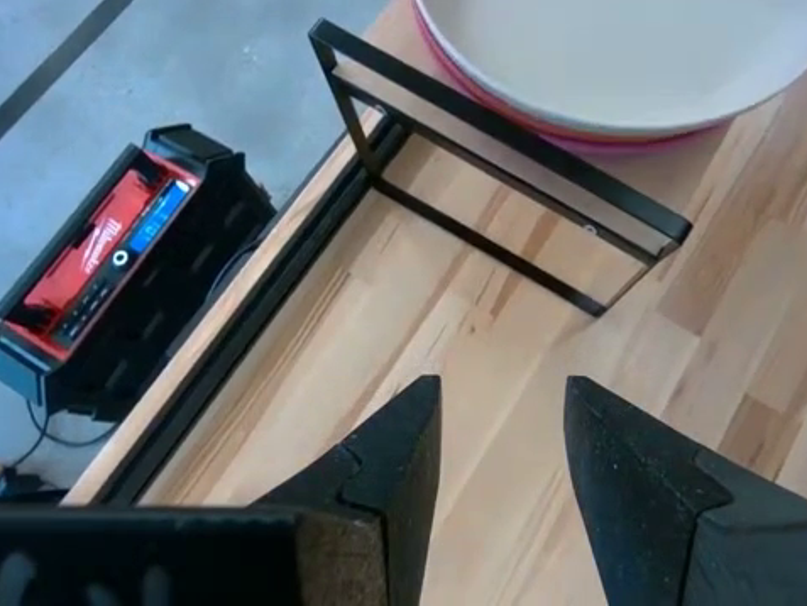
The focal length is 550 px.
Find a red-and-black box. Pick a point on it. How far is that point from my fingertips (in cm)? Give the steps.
Where the fingertips would meet: pixel (511, 402), depth ≈ 11.0 cm
Red-and-black box: pixel (109, 266), depth ≈ 90.6 cm
Forward = object depth − fingertip depth = 90.6 − 11.0 = 79.6 cm
Right of the fingertips ≈ -59.6 cm
Down from the fingertips ≈ -8.5 cm
Distance = √(forward² + right² + down²) = √(79.6² + (-59.6)² + (-8.5)²) = 99.8 cm
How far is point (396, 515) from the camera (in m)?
0.061
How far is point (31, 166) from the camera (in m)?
1.415
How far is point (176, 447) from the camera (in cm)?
38.5
